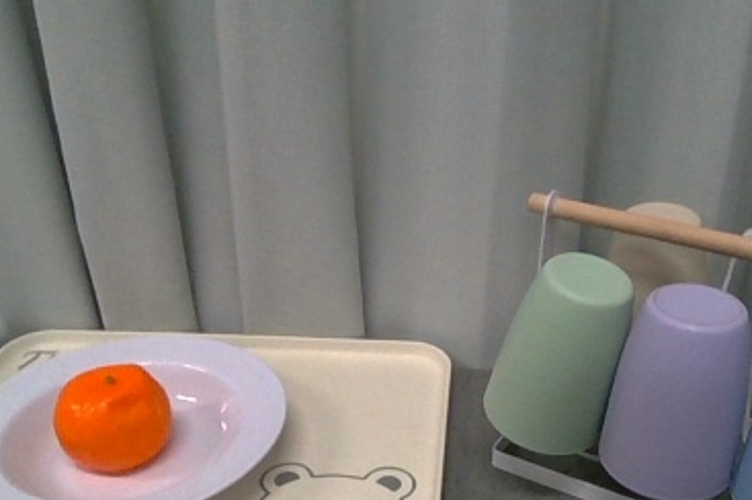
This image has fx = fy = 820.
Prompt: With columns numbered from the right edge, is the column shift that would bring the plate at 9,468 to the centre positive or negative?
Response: Negative

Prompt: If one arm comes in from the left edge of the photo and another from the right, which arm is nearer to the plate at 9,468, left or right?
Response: Left

